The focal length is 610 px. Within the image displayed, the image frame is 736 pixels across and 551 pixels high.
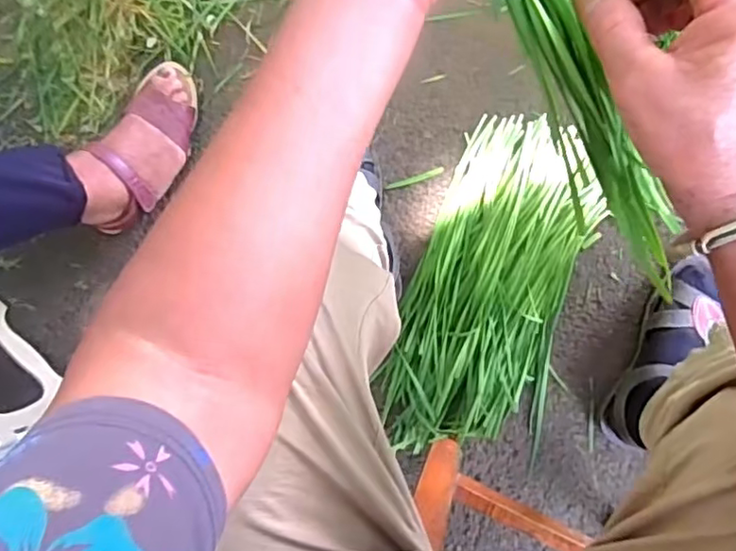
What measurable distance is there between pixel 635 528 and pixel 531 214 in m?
0.389

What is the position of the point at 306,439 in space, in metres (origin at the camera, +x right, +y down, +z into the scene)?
(-0.036, 0.097, 0.362)

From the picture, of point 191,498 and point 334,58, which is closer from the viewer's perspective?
point 191,498

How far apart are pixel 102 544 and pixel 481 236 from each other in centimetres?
56.8

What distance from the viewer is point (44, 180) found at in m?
0.665

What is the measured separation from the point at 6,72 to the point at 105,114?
158 mm

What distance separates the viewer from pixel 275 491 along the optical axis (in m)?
0.363

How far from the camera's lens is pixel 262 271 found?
0.276m

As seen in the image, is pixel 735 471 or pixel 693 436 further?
pixel 693 436

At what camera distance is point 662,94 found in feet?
0.756

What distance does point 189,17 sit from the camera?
819 millimetres

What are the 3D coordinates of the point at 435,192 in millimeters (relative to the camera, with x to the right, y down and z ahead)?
(85, -106, 761)

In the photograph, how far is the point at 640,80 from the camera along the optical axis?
0.234 metres

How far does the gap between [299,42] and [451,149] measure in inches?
19.92

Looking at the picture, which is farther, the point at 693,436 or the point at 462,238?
the point at 462,238

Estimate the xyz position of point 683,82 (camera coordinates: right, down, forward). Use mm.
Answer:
(123, -75, 227)

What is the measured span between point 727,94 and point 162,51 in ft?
2.518

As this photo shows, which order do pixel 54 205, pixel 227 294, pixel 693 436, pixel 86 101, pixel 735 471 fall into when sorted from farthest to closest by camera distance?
pixel 86 101
pixel 54 205
pixel 693 436
pixel 735 471
pixel 227 294

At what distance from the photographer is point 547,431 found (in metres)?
0.749

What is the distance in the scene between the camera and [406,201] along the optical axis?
775 millimetres

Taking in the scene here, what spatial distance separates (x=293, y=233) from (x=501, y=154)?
49.1cm

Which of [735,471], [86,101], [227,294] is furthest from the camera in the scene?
[86,101]

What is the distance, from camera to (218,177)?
279mm
